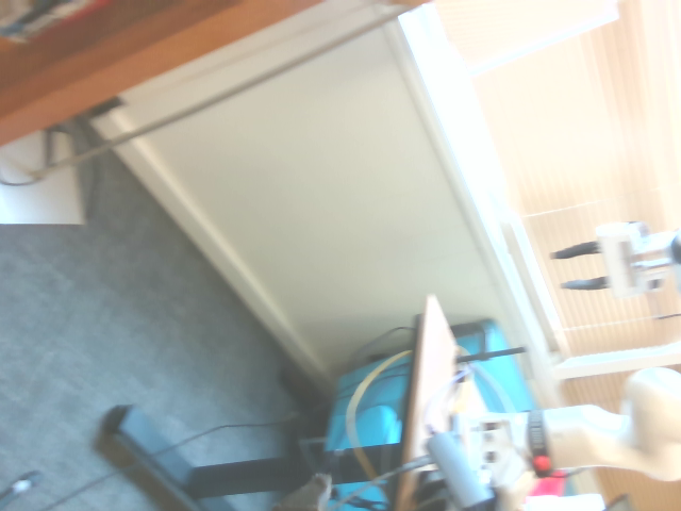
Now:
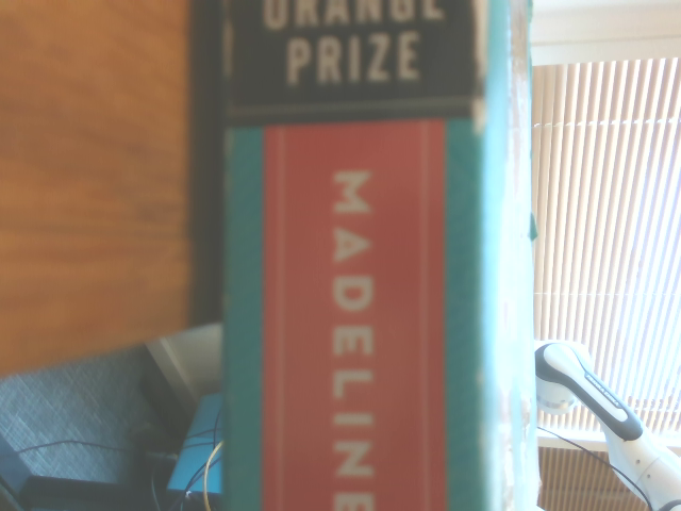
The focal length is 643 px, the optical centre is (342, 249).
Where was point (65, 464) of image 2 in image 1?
[227, 458]
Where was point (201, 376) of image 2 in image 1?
[332, 359]
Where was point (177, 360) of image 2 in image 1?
[306, 348]
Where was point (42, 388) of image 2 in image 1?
[189, 388]
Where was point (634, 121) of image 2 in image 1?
out of view
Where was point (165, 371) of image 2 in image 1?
[298, 361]
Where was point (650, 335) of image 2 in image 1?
out of view
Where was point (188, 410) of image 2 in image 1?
[329, 396]
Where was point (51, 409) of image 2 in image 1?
[202, 407]
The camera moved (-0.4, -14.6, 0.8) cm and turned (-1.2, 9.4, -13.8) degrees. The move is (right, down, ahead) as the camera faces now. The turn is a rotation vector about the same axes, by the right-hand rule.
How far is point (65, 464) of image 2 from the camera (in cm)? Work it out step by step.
Match in image 1: (227, 458)
Lens distortion: small
Corrected for the turn = (227, 458) rotated by (1.2, -9.4, 13.8) degrees = (68, 406)
Parallax in y = 406 − 464 = -58 px
Pixels from centre = 406 − 249 = 157 px
Depth = (focal length × move down − pixels from centre × move ahead) ÷ parallax = (643 × (-14.6) − 157 × 0.8) ÷ (-58) = (-9387.8 − 125.6) ÷ (-58) = -9513.4 ÷ (-58) = 164.0 cm
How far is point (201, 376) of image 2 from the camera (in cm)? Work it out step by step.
Match in image 1: (332, 359)
Lens distortion: small
Corrected for the turn = (332, 359) rotated by (1.2, -9.4, 13.8) degrees = (201, 329)
Parallax in y = 329 − 376 = -47 px
Pixels from centre = 329 − 249 = 80 px
Depth = (focal length × move down − pixels from centre × move ahead) ÷ parallax = (643 × (-14.6) − 80 × 0.8) ÷ (-47) = (-9387.8 − 64) ÷ (-47) = -9451.8 ÷ (-47) = 201.1 cm
